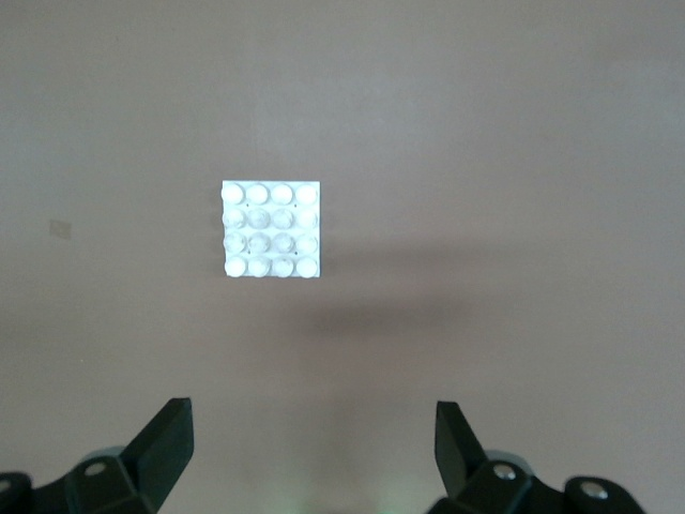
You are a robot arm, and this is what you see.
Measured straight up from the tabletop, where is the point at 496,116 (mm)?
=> 0 mm
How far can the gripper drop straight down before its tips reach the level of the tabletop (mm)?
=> 404 mm
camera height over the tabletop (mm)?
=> 552 mm
